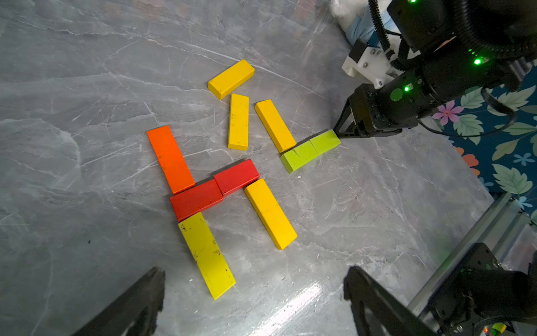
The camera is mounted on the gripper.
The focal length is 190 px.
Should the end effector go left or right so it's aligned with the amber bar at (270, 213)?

Right

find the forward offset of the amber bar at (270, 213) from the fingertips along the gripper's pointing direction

Approximately 0.142 meters

